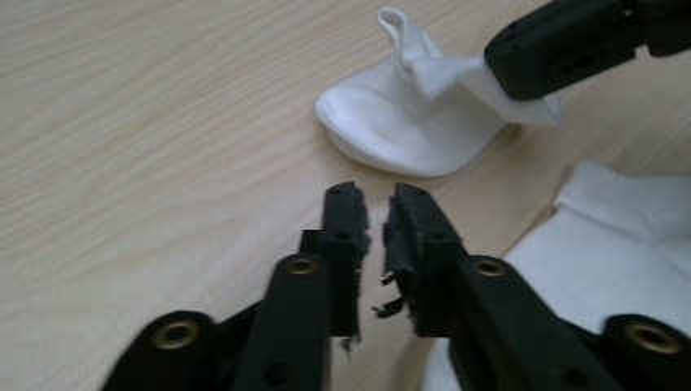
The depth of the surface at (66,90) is 0.194 m.
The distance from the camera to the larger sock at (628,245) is 0.158 m.
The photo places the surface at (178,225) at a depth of 0.154 m.
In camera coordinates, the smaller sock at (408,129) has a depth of 0.168 m.
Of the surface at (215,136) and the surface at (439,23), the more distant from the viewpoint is the surface at (439,23).
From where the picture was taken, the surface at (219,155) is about 0.175 m away.
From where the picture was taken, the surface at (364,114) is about 0.169 m away.
